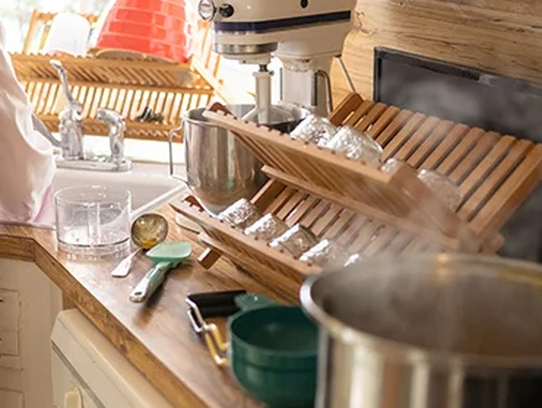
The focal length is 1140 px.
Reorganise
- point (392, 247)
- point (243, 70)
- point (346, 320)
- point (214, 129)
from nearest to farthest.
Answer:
point (346, 320)
point (392, 247)
point (214, 129)
point (243, 70)

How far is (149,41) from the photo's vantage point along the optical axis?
106 inches

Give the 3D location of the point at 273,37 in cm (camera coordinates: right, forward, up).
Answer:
(0, 187, 27)

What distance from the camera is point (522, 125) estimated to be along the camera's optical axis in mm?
1717

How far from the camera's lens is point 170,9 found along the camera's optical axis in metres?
2.73

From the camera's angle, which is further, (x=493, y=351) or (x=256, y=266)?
(x=256, y=266)

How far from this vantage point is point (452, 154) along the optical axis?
1.65m

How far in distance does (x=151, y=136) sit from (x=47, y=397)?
0.74m

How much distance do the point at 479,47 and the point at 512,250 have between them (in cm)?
44

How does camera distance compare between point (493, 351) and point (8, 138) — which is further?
point (8, 138)

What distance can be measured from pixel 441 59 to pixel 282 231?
20.1 inches

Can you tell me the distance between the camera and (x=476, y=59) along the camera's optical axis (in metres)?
1.95

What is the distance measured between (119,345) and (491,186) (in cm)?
59

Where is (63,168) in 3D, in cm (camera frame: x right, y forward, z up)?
(-46, 251, 8)

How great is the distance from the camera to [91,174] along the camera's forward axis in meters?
2.49

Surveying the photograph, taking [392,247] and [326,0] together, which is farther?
[326,0]

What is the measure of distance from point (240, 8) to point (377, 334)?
821 mm

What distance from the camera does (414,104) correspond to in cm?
198

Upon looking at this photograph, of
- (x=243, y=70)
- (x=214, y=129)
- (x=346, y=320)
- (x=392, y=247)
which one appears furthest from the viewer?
(x=243, y=70)

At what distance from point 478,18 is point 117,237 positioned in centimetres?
73

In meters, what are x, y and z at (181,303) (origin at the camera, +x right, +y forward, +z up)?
(-0.14, 1.73, -0.15)

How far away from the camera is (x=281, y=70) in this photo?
8.26 ft

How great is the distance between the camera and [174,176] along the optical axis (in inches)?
97.3
